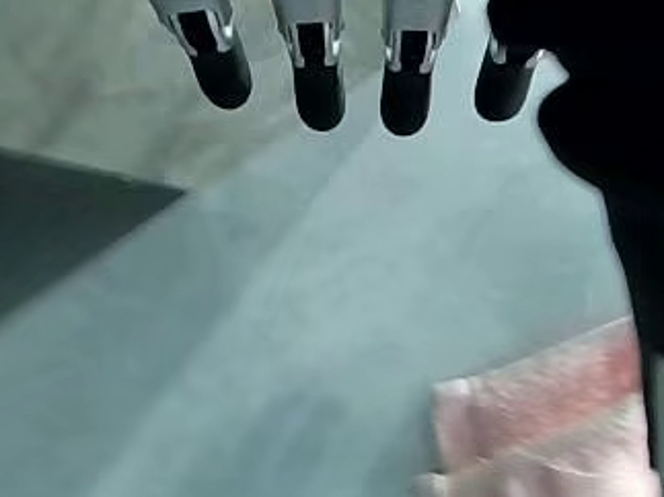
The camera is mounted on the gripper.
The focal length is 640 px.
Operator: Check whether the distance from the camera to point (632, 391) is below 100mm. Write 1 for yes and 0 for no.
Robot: 0
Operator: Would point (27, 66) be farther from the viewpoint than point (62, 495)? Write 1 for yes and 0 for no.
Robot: 0
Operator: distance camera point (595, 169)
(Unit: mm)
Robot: Approx. 65mm.
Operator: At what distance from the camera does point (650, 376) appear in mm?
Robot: Approx. 79mm.
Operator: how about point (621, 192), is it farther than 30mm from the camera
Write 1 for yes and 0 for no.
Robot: 1
